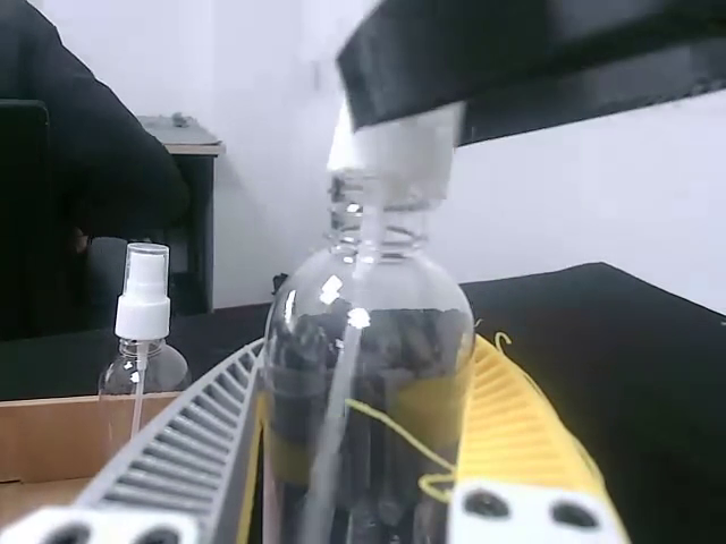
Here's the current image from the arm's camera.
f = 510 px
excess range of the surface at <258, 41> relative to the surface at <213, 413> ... 58 inches
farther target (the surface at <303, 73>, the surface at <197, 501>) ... The surface at <303, 73>
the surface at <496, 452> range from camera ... 3 inches
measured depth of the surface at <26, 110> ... 21 inches
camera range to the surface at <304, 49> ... 61 inches
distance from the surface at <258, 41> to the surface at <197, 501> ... 66 inches
